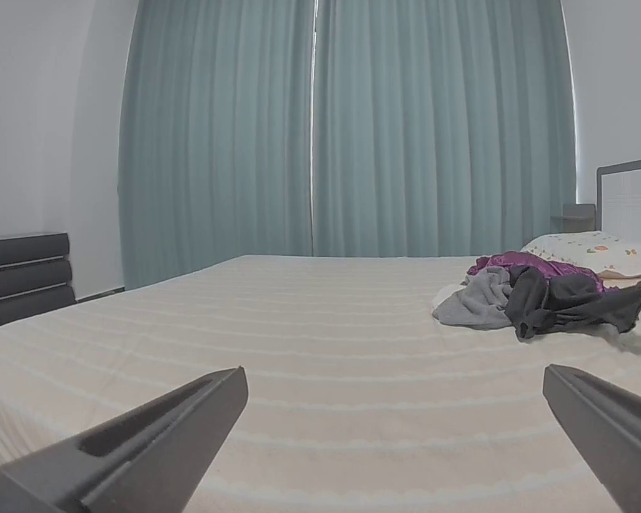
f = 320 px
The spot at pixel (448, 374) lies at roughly 47.7 centimetres from the camera.
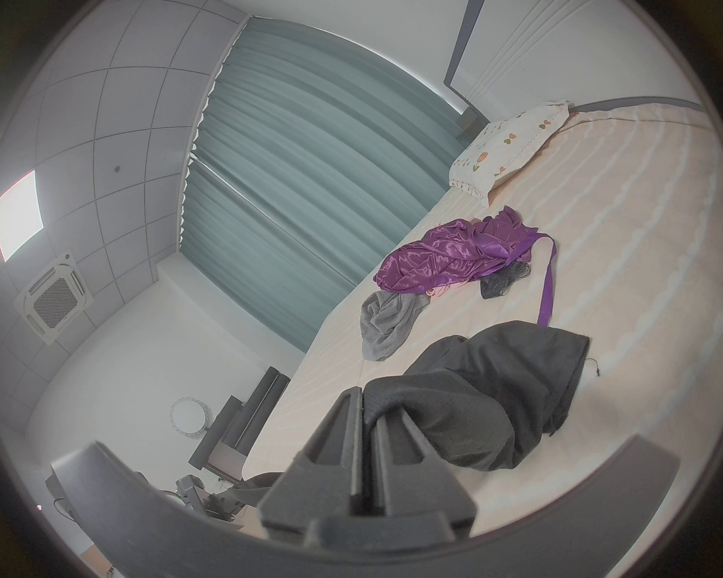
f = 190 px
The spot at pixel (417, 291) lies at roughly 48.1 centimetres from the camera.
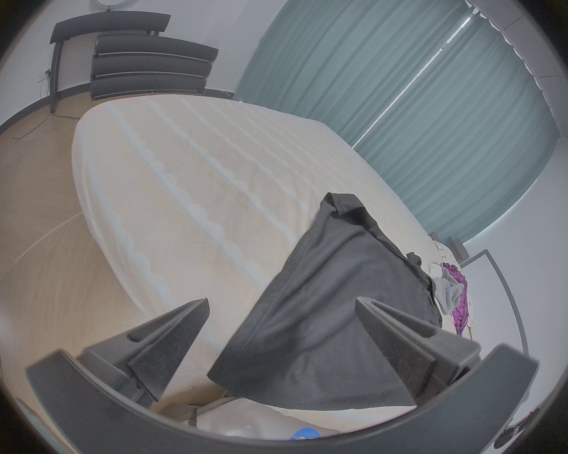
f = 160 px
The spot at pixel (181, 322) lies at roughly 6.4 centimetres from the camera.
